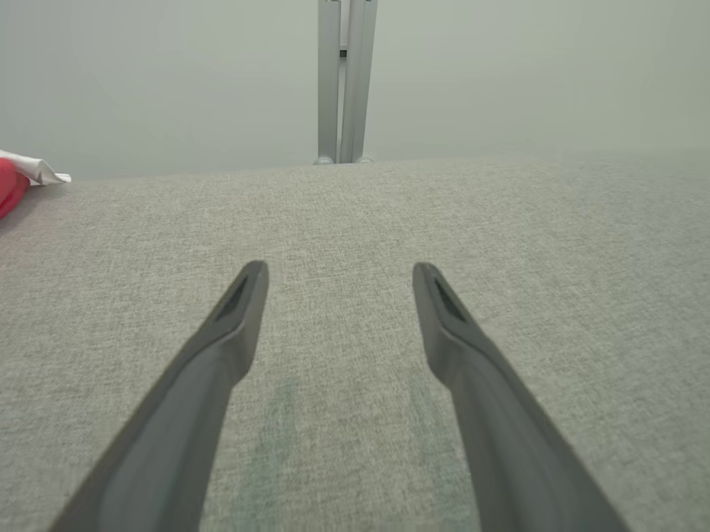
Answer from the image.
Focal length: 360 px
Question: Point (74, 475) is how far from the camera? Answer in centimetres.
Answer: around 10 cm

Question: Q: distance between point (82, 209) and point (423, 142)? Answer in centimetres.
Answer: around 53 cm

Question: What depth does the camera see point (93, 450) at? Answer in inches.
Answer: around 4 in

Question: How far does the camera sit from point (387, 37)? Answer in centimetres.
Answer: around 51 cm

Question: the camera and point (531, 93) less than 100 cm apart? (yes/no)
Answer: yes

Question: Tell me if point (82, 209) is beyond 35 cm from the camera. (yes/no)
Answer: no

